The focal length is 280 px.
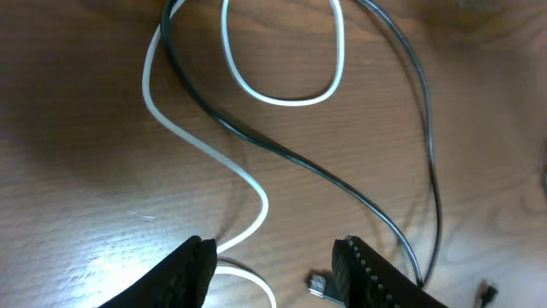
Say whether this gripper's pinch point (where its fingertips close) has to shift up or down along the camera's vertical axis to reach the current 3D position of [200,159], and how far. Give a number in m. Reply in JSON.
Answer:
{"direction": "up", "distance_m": 0.031}

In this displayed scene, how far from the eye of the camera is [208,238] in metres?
0.170

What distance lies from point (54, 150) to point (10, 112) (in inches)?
0.89

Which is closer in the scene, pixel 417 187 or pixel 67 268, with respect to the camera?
pixel 67 268

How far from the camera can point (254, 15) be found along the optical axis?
17.6 centimetres

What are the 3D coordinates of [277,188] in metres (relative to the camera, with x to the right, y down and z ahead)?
(0.001, 0.023, 0.191)

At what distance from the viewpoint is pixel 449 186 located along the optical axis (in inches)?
11.32

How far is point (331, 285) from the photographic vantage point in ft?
0.713

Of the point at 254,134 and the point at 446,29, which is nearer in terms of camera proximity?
the point at 254,134

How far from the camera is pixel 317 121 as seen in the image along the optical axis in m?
0.204

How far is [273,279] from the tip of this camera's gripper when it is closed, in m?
0.112

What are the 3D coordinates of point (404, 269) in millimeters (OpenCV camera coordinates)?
(122, 108, 261)

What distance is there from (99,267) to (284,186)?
0.116 meters

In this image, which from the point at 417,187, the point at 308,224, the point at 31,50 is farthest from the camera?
the point at 417,187

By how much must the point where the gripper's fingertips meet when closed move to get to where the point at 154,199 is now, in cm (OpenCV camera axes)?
(-6.7, -0.9, 5.9)

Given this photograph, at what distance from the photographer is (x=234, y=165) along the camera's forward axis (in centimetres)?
17.5

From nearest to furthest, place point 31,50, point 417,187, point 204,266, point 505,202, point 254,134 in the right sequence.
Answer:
point 204,266 < point 31,50 < point 254,134 < point 417,187 < point 505,202

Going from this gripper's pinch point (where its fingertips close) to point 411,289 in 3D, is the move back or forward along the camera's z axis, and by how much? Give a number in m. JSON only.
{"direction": "back", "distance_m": 0.032}

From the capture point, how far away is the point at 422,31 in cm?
25.5

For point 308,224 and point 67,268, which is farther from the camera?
point 308,224

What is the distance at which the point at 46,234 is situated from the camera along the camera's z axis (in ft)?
0.433

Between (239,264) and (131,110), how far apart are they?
0.114 metres

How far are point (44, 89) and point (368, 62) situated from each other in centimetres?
21.2

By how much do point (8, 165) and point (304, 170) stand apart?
0.529ft

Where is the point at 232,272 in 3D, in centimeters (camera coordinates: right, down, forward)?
(-2.8, 7.6, 17.8)

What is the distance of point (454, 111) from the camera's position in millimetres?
285

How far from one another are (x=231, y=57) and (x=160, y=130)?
0.061 metres
